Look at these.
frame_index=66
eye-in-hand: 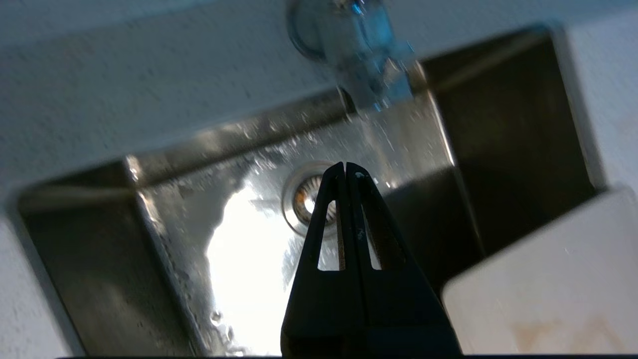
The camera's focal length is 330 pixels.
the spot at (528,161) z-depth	16 inches
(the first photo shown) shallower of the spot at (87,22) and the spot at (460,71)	the spot at (87,22)
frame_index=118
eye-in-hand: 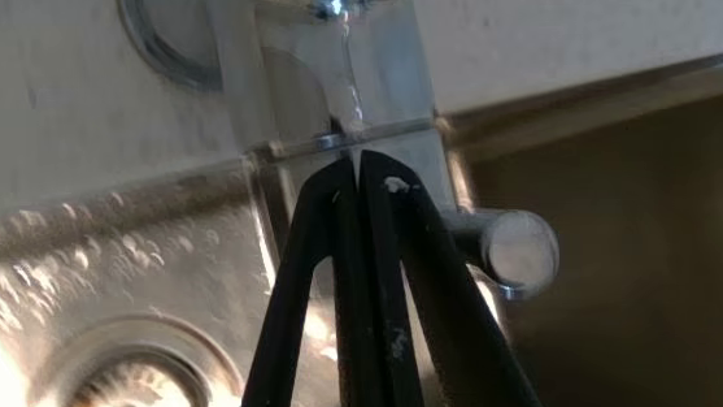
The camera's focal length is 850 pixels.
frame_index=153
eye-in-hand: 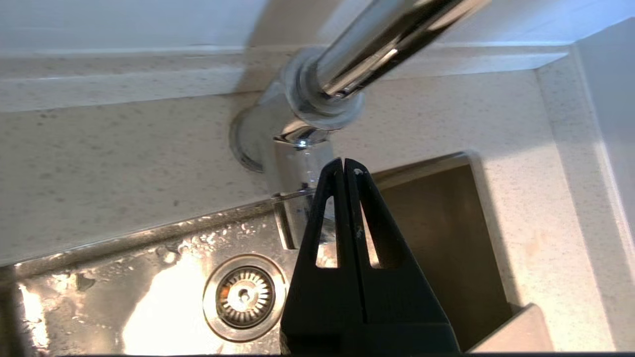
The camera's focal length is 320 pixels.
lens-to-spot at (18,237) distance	8 inches
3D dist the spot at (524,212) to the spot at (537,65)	8 inches
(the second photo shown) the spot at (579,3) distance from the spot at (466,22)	2 inches
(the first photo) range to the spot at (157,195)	18 inches
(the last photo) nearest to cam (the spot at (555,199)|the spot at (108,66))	the spot at (108,66)
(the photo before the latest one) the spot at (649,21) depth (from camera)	14 inches
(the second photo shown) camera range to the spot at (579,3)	14 inches
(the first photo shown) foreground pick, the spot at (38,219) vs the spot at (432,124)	the spot at (38,219)
